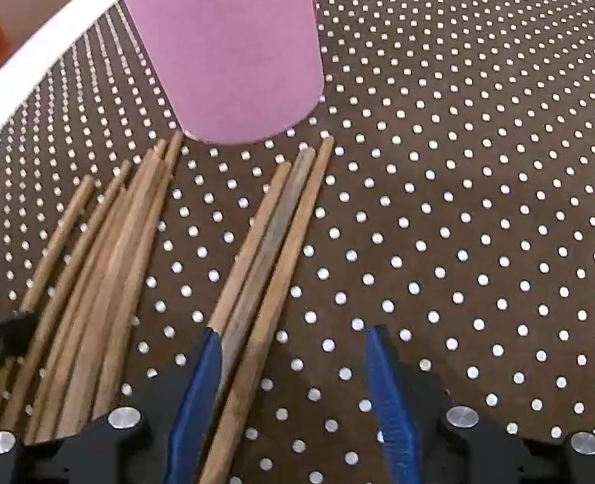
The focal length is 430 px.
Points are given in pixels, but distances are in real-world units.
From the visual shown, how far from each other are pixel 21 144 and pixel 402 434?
271 millimetres

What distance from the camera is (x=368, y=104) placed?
0.634 feet

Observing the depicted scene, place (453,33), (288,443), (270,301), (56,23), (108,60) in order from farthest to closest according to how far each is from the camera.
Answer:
(56,23) > (108,60) > (453,33) > (270,301) > (288,443)

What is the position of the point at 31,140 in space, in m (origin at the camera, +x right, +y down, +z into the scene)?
(-0.170, -0.064, 0.231)

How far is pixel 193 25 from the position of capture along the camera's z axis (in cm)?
13.9

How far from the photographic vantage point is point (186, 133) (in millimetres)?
193

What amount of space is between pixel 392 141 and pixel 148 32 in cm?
11.1

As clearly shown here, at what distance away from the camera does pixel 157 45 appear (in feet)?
0.489

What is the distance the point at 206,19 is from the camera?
0.450ft

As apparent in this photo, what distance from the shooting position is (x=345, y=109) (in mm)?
194

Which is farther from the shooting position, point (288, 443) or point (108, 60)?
point (108, 60)

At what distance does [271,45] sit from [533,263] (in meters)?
0.131

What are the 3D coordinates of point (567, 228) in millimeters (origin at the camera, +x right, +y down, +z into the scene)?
(108, -5, 147)

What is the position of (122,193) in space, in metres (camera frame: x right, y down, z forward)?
(-0.080, -0.022, 0.185)

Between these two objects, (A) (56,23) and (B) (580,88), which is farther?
(A) (56,23)

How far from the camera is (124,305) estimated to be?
0.529ft

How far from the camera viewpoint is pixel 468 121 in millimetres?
180

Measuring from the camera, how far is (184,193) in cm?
18.4

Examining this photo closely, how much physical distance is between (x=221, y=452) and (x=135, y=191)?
0.389 ft

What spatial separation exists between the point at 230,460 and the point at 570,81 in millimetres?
237

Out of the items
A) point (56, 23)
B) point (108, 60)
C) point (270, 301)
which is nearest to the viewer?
point (270, 301)
